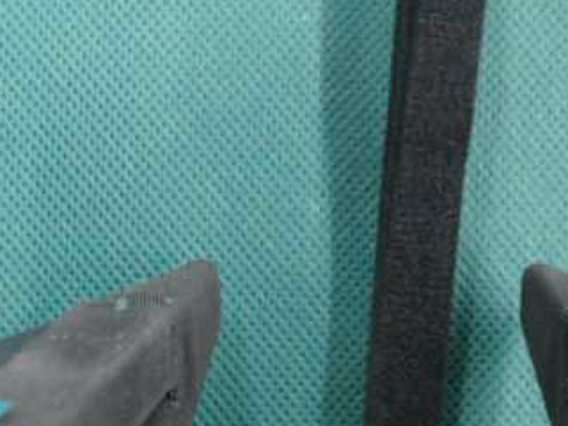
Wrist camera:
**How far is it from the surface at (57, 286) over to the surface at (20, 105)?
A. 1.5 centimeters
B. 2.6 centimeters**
B.

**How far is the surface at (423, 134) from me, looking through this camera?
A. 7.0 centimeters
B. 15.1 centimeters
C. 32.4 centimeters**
B.

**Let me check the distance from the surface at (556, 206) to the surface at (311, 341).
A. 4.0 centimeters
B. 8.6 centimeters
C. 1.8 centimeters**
A.

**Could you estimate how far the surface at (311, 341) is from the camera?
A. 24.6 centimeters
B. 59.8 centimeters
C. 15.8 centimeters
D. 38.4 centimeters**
C.

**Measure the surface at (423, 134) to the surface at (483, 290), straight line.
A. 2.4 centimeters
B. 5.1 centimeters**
A.

